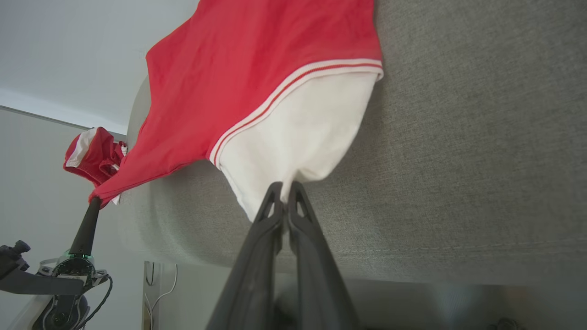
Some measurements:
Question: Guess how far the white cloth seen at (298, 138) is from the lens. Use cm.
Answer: Estimated at 13.8 centimetres.

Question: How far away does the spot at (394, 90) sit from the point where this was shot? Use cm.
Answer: About 13.1 centimetres.

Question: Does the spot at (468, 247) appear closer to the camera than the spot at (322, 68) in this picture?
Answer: Yes

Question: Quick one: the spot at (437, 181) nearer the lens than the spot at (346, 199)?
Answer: Yes

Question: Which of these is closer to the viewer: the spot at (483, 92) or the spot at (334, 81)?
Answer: The nearer one is the spot at (483, 92).

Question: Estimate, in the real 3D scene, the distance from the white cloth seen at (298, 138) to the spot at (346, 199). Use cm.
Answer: Close to 5.1 centimetres.

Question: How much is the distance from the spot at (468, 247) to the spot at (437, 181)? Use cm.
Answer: I'd say 3.5 centimetres.

